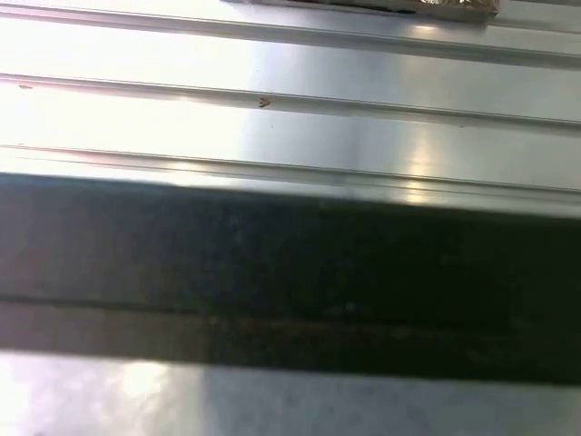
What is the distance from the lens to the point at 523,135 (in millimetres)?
203

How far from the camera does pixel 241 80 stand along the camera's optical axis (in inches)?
7.99

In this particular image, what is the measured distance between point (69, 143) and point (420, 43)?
0.205 metres

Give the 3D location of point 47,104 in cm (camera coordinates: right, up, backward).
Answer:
(-13.2, 6.4, -19.5)

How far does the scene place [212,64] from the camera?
0.666 ft

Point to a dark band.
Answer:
[290,272]

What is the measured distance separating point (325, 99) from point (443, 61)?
0.074m

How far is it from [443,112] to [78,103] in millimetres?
204

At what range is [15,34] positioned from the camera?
199 millimetres

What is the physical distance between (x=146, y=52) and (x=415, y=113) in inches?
6.16

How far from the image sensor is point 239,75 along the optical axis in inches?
8.00

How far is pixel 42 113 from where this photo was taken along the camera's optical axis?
19.4 cm

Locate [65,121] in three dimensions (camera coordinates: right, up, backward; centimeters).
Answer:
(-12.1, 5.5, -19.4)

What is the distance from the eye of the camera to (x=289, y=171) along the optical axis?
19.5 cm

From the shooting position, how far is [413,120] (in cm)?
20.4
